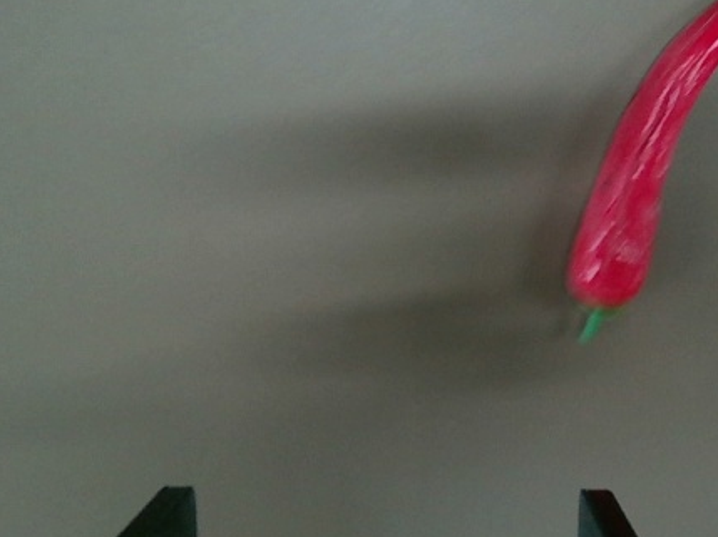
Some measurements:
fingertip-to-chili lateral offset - Right: 0.10 m.
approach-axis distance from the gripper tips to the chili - 0.10 m.
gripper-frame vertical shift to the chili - Up: 0.10 m.
